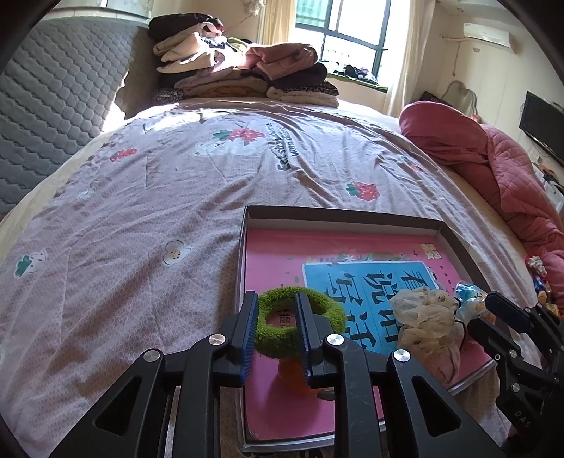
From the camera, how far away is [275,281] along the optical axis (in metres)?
0.20

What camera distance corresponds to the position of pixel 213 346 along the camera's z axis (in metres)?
0.07

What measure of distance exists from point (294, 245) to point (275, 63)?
1.04 metres

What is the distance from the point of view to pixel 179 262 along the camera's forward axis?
200mm

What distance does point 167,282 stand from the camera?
0.18 m

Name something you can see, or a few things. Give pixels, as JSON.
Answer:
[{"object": "green ring", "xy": [280, 341]}]

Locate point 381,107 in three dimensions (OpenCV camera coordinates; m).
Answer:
(1.394, -1.816, 2.297)

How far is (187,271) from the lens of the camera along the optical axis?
0.20 metres

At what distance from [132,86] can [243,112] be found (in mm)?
623

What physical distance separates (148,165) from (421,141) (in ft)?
2.84

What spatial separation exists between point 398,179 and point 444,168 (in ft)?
1.32

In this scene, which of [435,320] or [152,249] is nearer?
[435,320]

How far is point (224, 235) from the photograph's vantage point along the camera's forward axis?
237 millimetres

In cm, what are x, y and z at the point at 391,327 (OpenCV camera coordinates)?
(10.6, 8.0, 17.4)

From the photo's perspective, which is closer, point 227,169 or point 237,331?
point 237,331

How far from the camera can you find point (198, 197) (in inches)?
10.76

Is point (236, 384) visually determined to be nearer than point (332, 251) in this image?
Yes

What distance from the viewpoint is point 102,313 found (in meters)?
0.14
